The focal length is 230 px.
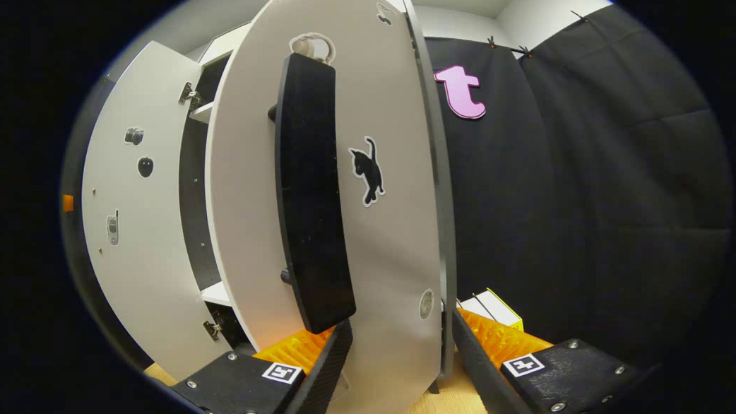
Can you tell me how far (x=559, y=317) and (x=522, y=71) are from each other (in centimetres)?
138.7

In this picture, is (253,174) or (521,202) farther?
(521,202)

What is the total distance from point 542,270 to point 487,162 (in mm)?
585

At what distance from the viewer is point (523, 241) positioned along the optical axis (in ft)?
2.387

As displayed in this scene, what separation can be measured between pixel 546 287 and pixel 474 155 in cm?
73.8

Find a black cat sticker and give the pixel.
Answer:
(366, 170)

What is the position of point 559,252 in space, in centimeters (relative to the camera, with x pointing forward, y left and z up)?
(69.5, -82.5, -23.0)

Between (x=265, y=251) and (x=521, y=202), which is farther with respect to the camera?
(x=521, y=202)

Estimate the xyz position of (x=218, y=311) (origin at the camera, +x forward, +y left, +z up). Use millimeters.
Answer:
(447, 418, -317)

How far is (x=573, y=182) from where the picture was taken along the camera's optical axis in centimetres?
63.1

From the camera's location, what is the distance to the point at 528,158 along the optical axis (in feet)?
2.379

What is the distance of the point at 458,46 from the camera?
74.7 centimetres

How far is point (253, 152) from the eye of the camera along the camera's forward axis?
10.8cm

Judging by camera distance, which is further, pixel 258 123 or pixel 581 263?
pixel 581 263

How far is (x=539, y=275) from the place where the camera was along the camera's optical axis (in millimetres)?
710

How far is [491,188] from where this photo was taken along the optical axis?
29.44 inches

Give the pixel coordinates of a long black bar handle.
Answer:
(311, 195)

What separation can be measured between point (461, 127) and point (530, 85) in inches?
20.68

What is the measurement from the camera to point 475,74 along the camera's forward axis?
74.5 cm
